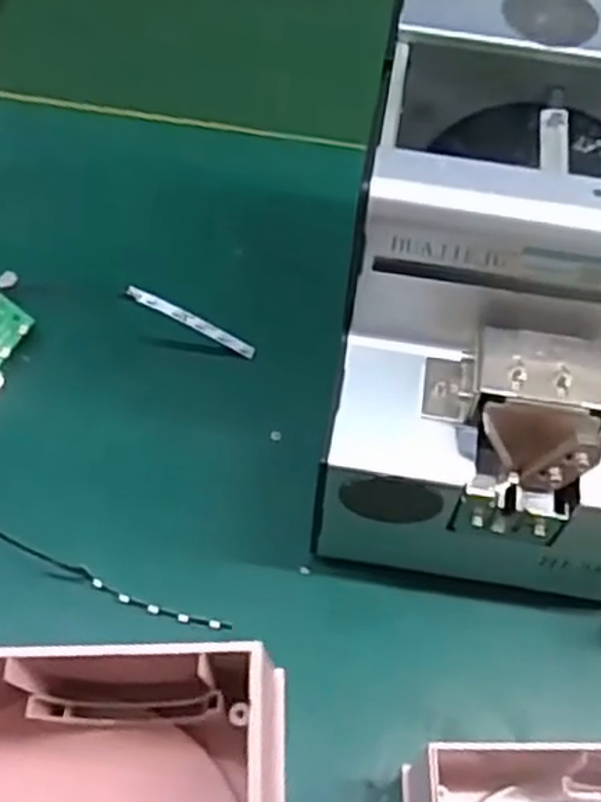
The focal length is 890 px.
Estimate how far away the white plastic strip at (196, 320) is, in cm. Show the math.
Endpoints: (127, 288), (254, 354)
True size ≈ 6.4 cm
Size in pixels = sqrt((254 - 127)^2 + (354 - 288)^2) = 143 px
Distance from the camera = focal length * true size / size in pixels = 890 * 6.4 / 143 = 39.8 cm
